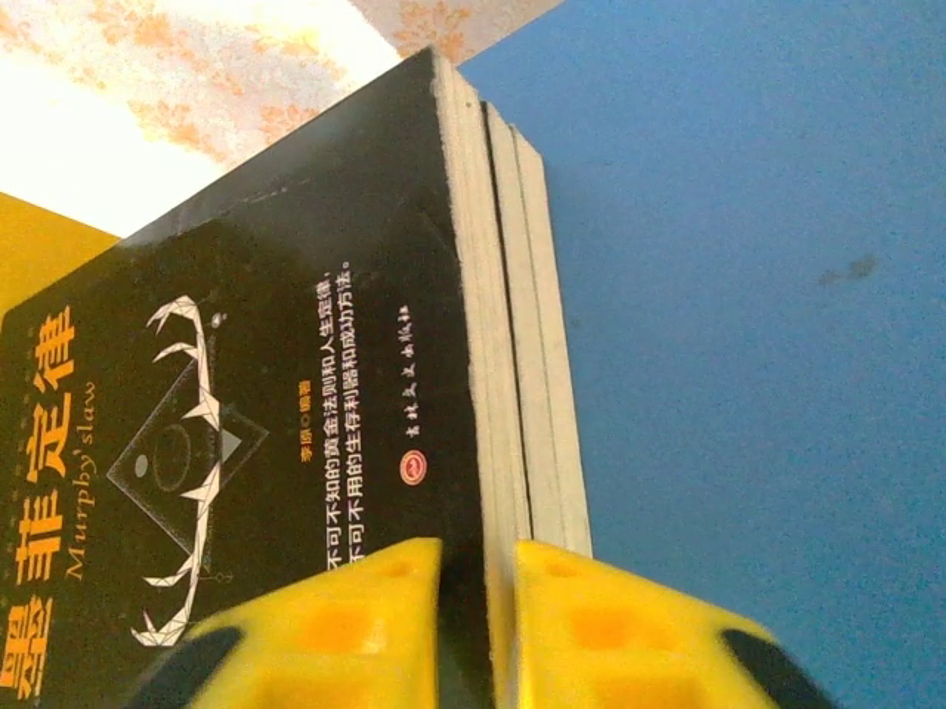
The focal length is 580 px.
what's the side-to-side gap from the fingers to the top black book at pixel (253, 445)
The side offset from the fingertips to the top black book at pixel (253, 445) works out to 5.0 cm to the left.
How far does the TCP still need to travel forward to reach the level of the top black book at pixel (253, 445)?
Ignoring sideways offset, the top black book at pixel (253, 445) is ahead of the fingertips along the tool axis by 3.6 cm.
